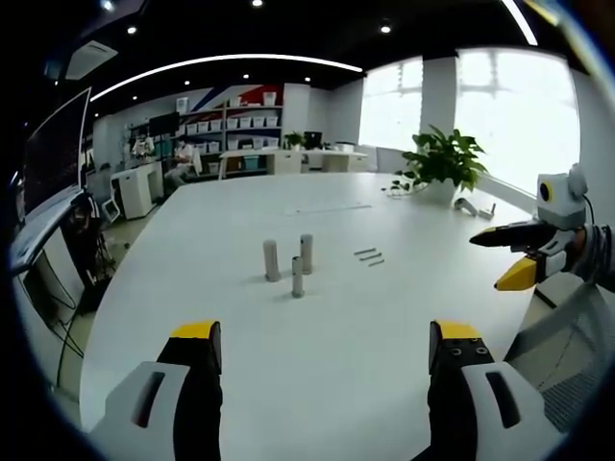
Query: Farther one, point <427, 351> or point <337, 157>?
Result: point <337, 157>
Query: Farther one, the metal pins at <294, 260> or point <258, 269>?
Result: point <258, 269>
Query: Farther one, point <293, 381> or point <261, 320>?
Result: point <261, 320>
Query: Tell me how far into the scene point <352, 82> sits, measured from the camera. I need it in centimetres.
Result: approx. 405.8 cm
Query: How far away from the viewer does point <361, 83> sit? I need it in centimetres.
Result: approx. 374.9 cm
Query: Work out how far point <261, 320> is from point <361, 83>. I need it in centimetres.
Result: approx. 521.2 cm
